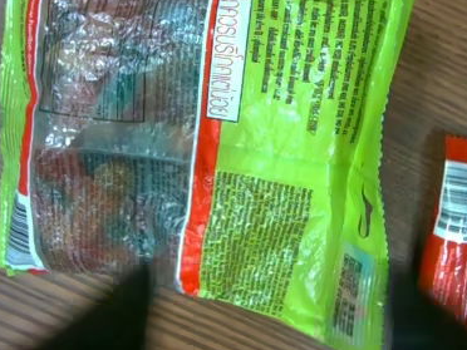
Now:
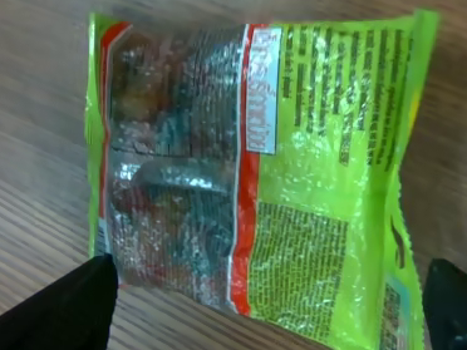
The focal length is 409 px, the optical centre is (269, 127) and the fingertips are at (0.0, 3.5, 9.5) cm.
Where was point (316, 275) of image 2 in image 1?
[275, 245]
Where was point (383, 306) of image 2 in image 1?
[340, 276]
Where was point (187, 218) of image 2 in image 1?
[132, 191]
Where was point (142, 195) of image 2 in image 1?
[79, 166]
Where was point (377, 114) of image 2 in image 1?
[347, 84]
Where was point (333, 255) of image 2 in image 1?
[295, 222]
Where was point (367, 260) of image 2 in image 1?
[329, 229]
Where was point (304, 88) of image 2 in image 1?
[274, 53]
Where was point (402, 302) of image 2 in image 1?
[363, 271]
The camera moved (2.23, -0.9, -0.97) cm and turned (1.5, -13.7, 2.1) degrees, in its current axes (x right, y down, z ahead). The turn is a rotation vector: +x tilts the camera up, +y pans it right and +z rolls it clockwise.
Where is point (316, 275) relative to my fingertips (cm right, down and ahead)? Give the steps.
Match in image 1: (275, 245)
Lens distortion: small
Corrected for the turn = (275, 245) rotated by (-1.5, 13.7, -2.1) degrees = (380, 259)
Shift in x = 380 - 316 = 64 px
Pixels from centre = 380 - 269 = 111 px
Depth = (focal length * move right - pixels from centre * move ahead) / shift = (409 * 2.23 - 111 * (-0.97)) / 64 = (912.07 - (-107.67)) / 64 = 1019.74 / 64 = 15.9 cm
Right of the camera = (x - centre x) * depth / focal length = (316 - 269) * 15.9 / 409 = 1.8 cm
Down from the camera = (y - centre y) * depth / focal length = (275 - 127) * 15.9 / 409 = 5.8 cm
Offset = (right, down, depth) - fingertips = (1.8, 5.8, 15.9) - (0.0, 3.5, 9.5) = (1.8, 2.3, 6.4) cm
Between the fingers? no
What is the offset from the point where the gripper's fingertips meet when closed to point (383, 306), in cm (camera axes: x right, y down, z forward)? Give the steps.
Match in image 1: (340, 276)
Lens distortion: small
Corrected for the turn = (340, 276) rotated by (-1.5, 13.7, -2.1) degrees = (455, 295)
Shift in x = 455 - 383 = 72 px
Pixels from centre = 455 - 269 = 186 px
Depth = (focal length * move right - pixels from centre * move ahead) / shift = (409 * 2.23 - 186 * (-0.97)) / 72 = (912.07 - (-180.42)) / 72 = 1092.49 / 72 = 15.2 cm
Right of the camera = (x - centre x) * depth / focal length = (383 - 269) * 15.2 / 409 = 4.2 cm
Down from the camera = (y - centre y) * depth / focal length = (306 - 127) * 15.2 / 409 = 6.7 cm
Offset = (right, down, depth) - fingertips = (4.2, 6.7, 15.2) - (0.0, 3.5, 9.5) = (4.2, 3.2, 5.7) cm
Between the fingers? no
